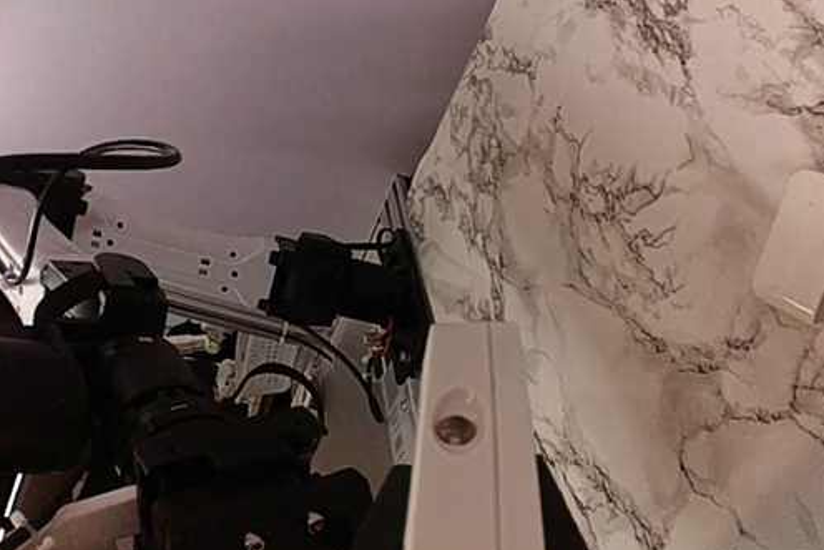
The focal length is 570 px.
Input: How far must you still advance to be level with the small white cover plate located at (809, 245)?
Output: 0.095 m.
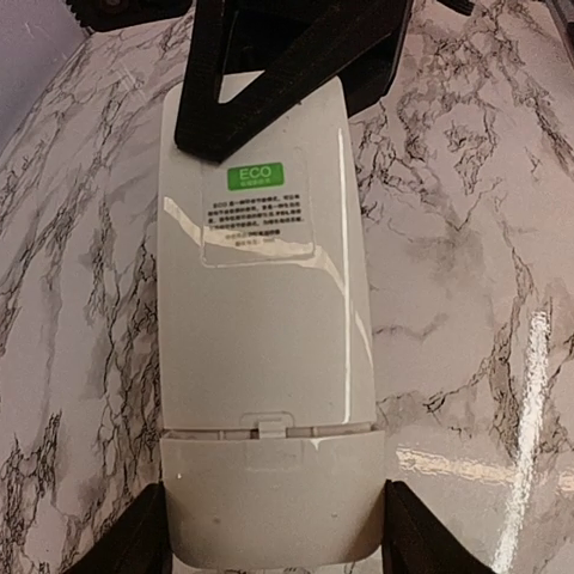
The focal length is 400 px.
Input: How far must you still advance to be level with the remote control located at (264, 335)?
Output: 0.018 m.
